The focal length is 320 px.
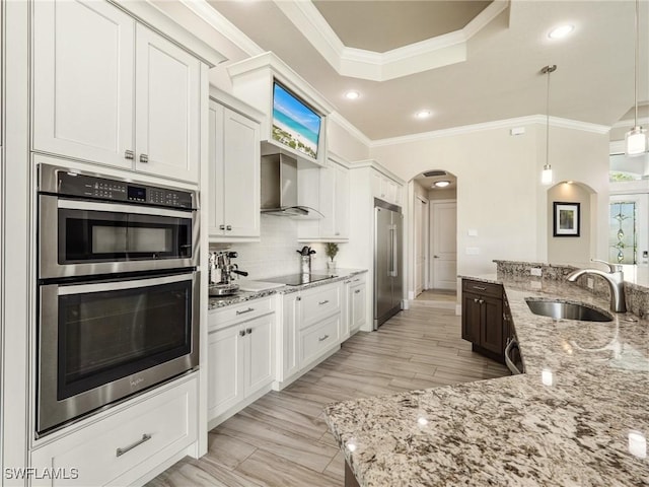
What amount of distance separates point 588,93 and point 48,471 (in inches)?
242

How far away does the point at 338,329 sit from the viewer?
3660 mm

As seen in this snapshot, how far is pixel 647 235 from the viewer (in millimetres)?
6211

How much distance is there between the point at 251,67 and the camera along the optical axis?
2.77 m

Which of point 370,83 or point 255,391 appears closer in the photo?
point 255,391

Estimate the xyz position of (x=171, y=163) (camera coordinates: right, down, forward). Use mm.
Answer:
(-806, -421, 1705)

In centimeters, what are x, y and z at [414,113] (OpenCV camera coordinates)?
(136, -197, 488)

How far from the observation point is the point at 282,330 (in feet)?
8.86

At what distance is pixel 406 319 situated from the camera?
17.1 feet

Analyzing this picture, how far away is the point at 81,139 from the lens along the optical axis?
4.39ft

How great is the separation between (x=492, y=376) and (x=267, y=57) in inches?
137

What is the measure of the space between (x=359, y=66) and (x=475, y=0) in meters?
1.30

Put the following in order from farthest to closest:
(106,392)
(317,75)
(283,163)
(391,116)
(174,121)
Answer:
(391,116)
(317,75)
(283,163)
(174,121)
(106,392)

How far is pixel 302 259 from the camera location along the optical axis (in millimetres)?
4008

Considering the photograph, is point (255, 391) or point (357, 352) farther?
point (357, 352)

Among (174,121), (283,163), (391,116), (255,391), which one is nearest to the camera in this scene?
(174,121)

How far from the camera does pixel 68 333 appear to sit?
1294mm

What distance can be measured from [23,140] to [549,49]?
4254 mm

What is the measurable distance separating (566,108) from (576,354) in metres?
4.96

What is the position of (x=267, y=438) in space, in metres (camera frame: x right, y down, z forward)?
(-0.37, 1.27, 2.10)

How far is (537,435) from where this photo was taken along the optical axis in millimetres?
668

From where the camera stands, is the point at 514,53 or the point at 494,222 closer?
the point at 514,53

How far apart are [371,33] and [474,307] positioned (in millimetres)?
3180
